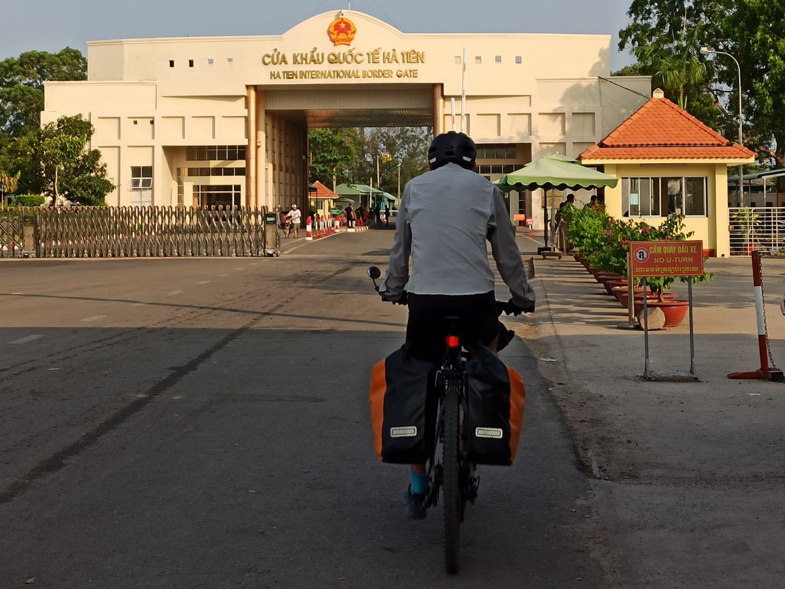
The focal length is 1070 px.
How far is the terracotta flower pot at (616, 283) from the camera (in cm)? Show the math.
Opposite edges: (604, 288), (627, 277)
True size ≈ 38.5 cm
Size in pixels = √((627 − 604)² + (288 − 277)²) = 25 px
Depth = focal length × true size ÷ size in pixels = 1070 × 38.5 ÷ 25 = 1647.8 cm
